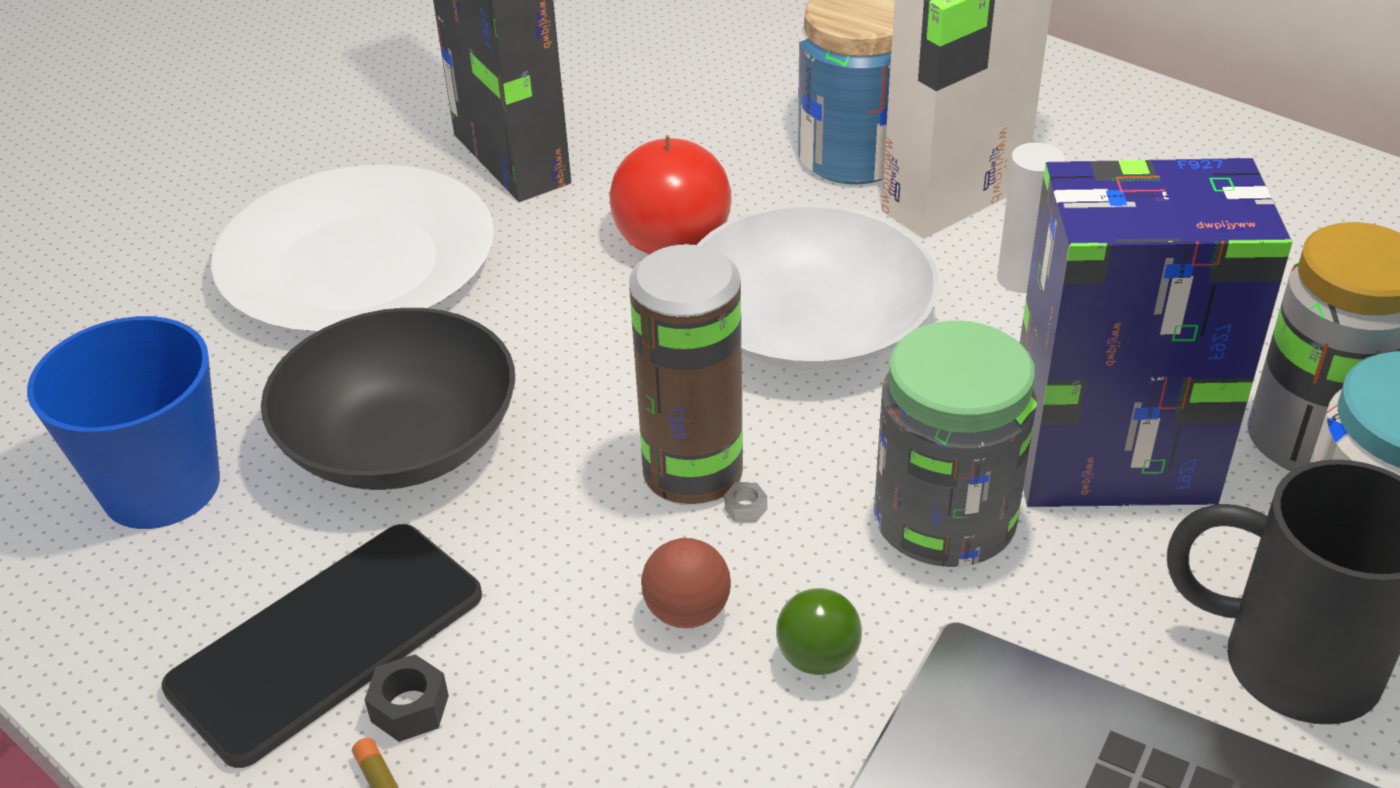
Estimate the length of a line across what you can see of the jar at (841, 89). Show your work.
Real size ≈ 5.9 cm
Edges: (798, 87), (888, 93)
Size in the image = √((888 - 798)² + (93 - 87)²) = 90 px
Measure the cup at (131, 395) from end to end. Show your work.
Real size ≈ 10.8 cm
Edges: (85, 329), (207, 501)
Size in the image = √((207 - 85)² + (501 - 329)²) = 211 px
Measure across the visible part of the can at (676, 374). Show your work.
Real size ≈ 5.1 cm
Edges: (636, 375), (741, 374)
Size in the image = √((741 - 636)² + (375 - 374)²) = 105 px
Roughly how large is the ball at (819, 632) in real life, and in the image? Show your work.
Real size ≈ 3.8 cm
Edges: (819, 588), (819, 674)
Size in the image = 674 - 588 = 86 px
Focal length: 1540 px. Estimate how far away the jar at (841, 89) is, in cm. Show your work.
Distance from the camera = focal length × real size / size in the image = 1540 × 5.9 / 90 = 101.0 cm
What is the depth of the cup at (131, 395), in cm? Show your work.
Distance from the camera = focal length × real size / size in the image = 1540 × 10.8 / 211 = 78.8 cm
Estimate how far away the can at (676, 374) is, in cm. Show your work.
Distance from the camera = focal length × real size / size in the image = 1540 × 5.1 / 105 = 74.8 cm
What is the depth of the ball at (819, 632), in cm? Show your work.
Distance from the camera = focal length × real size / size in the image = 1540 × 3.8 / 86 = 68.0 cm
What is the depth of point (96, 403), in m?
0.807
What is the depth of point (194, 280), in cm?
95.6
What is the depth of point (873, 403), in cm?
85.4
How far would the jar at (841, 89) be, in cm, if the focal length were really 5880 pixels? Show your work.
Distance from the camera = focal length × real size / size in the image = 5880 × 5.9 / 90 = 385.5 cm
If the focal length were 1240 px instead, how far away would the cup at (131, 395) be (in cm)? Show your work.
Distance from the camera = focal length × real size / size in the image = 1240 × 10.8 / 211 = 63.5 cm
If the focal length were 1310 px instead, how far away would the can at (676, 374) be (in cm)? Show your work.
Distance from the camera = focal length × real size / size in the image = 1310 × 5.1 / 105 = 63.6 cm
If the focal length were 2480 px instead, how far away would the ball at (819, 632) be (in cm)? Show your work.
Distance from the camera = focal length × real size / size in the image = 2480 × 3.8 / 86 = 109.6 cm
